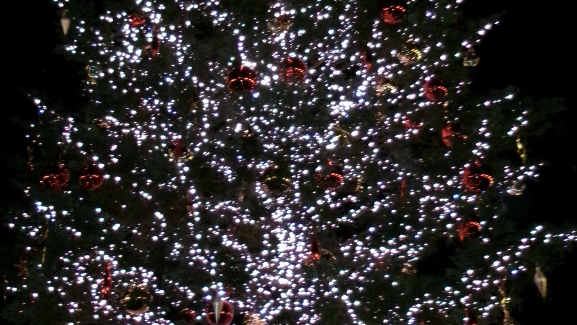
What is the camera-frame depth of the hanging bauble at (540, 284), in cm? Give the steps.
Edge pixels: (536, 265), (543, 299)
Physical size across the line of sight ≈ 33.8 cm
Apparent size = sqrt((543 - 536)^2 + (299 - 265)^2) = 35 px
Focal length ≈ 880 px
Distance = focal length * physical size / apparent size = 880 * 33.8 / 35 = 849.8 cm
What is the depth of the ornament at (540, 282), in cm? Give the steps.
Edge pixels: (536, 265), (543, 299)
Physical size across the line of sight ≈ 33.9 cm
Apparent size = sqrt((543 - 536)^2 + (299 - 265)^2) = 35 px
Distance = focal length * physical size / apparent size = 880 * 33.9 / 35 = 852.3 cm
